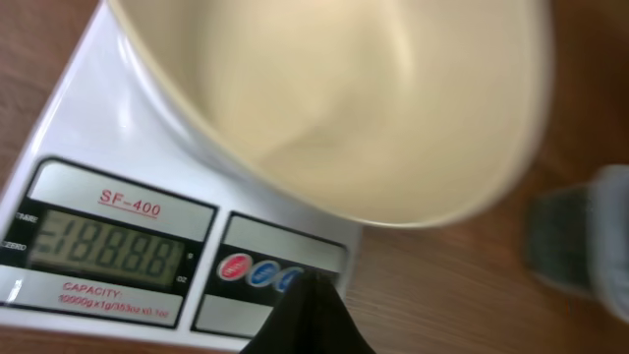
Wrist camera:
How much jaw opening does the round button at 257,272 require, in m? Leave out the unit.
0.012
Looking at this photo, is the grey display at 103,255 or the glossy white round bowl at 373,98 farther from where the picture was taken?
glossy white round bowl
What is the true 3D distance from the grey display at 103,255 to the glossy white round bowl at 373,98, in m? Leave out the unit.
0.141
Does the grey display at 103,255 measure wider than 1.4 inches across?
No
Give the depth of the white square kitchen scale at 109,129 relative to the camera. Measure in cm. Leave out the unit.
12.7
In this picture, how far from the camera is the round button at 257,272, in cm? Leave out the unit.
15.2
